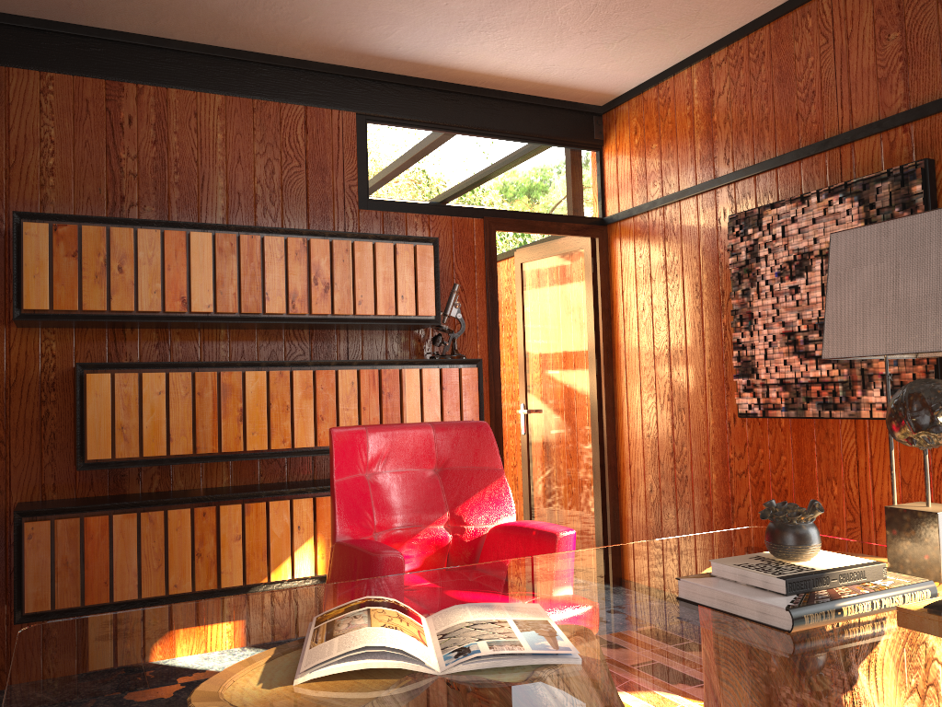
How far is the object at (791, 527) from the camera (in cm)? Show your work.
Edge pixels: (760, 512), (823, 512)
Physical size ≈ 12.2 cm
Apparent size = 823 − 760 = 63 px
Focal length ≈ 820 px
Depth = focal length × physical size ÷ apparent size = 820 × 12.2 ÷ 63 = 158.8 cm
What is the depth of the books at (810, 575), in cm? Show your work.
Edge pixels: (712, 574), (886, 570)
Physical size ≈ 33.2 cm
Apparent size = √((886 − 712)² + (574 − 570)²) = 174 px
Depth = focal length × physical size ÷ apparent size = 820 × 33.2 ÷ 174 = 156.5 cm
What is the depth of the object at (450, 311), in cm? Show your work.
Edge pixels: (454, 282), (443, 358)
Physical size ≈ 34.6 cm
Apparent size = √((454 − 443)² + (358 − 282)²) = 77 px
Depth = focal length × physical size ÷ apparent size = 820 × 34.6 ÷ 77 = 368.5 cm
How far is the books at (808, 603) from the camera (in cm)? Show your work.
Edge pixels: (679, 598), (938, 595)
Physical size ≈ 48.7 cm
Apparent size = √((938 − 679)² + (598 − 595)²) = 259 px
Depth = focal length × physical size ÷ apparent size = 820 × 48.7 ÷ 259 = 154.2 cm
